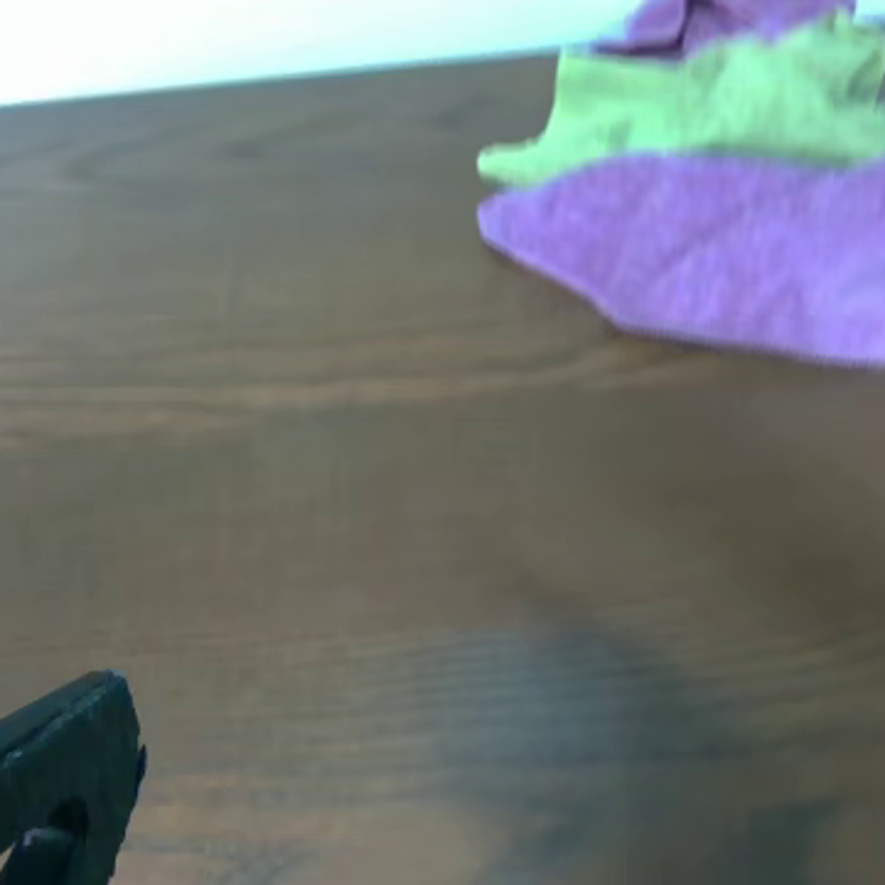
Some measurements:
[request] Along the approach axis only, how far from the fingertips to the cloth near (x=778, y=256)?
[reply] around 0.261 m
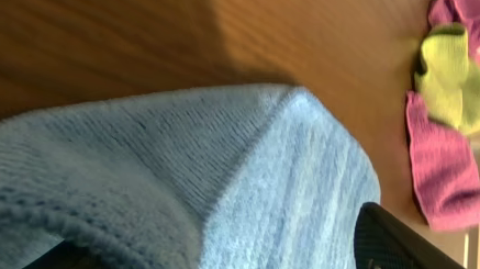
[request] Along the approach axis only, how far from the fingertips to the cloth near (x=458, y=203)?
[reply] around 0.247 m
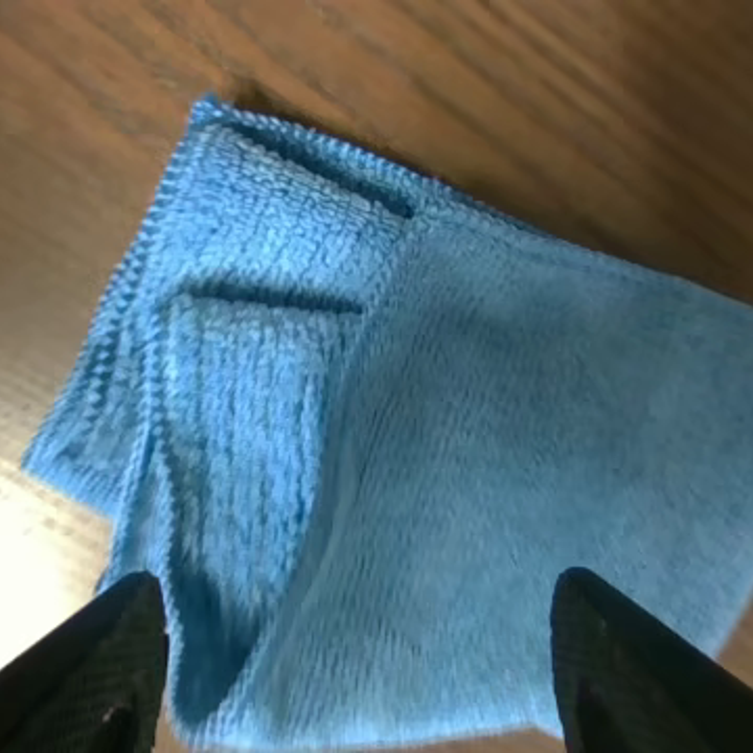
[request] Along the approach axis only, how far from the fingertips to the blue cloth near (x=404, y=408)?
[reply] around 0.062 m
